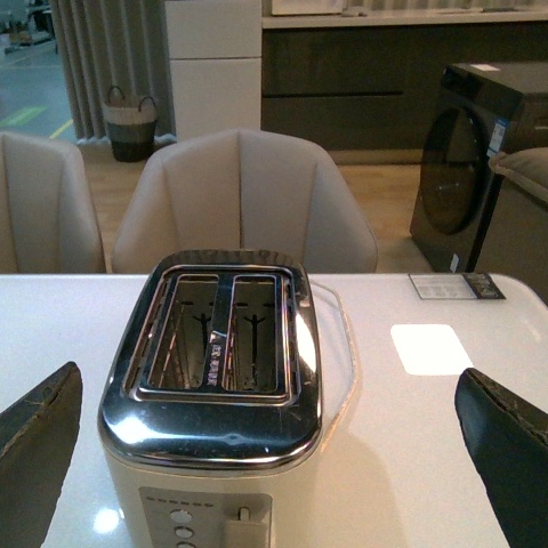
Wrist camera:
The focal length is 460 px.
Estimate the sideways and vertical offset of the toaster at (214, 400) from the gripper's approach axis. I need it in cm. 1.9 cm to the left; 15.0 cm down.
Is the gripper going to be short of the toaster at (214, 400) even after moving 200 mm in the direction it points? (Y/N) N
